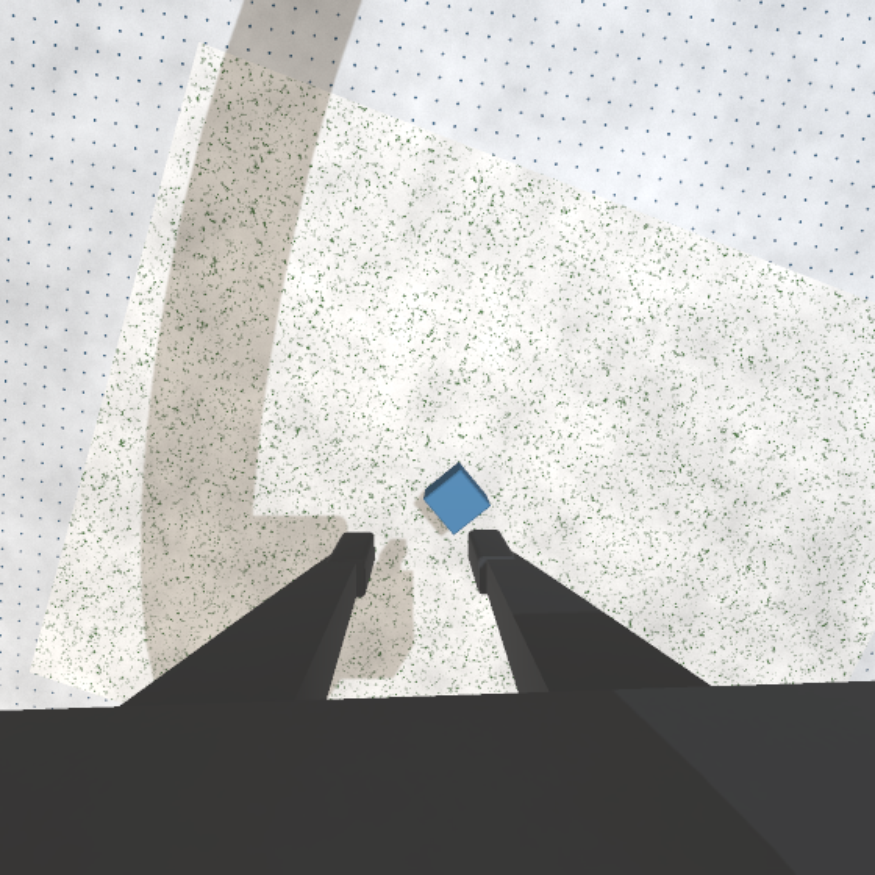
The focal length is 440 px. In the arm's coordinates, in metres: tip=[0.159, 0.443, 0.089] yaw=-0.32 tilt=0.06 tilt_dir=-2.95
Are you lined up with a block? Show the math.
Block: at (457, 499)
Going straight down, the gripper lands at: (432, 464)
Offset right in the image ≈ 0.015 m
Offset up in the image ≈ -0.017 m
Image right, in the arm's axes = (cos(yaw), sin(yaw)) = (cos(-0.32), sin(-0.32)) = (0.949, -0.315)
Image up, in the arm's axes = (-sin(yaw), cos(yaw)) = (0.315, 0.949)
Move = offset right · image right + offset up · image up = 0.015 · (0.949, -0.315) + (-0.017) · (0.315, 0.949) = (0.009, -0.021) m
Goal = tip + move = (0.159, 0.443) + (0.009, -0.021) = (0.168, 0.422) m
Distance to move = √(0.009² + (-0.021)²) = 0.023 m
Lined up (within 0.02 m)? 0.023 ≥ 0.02, so no
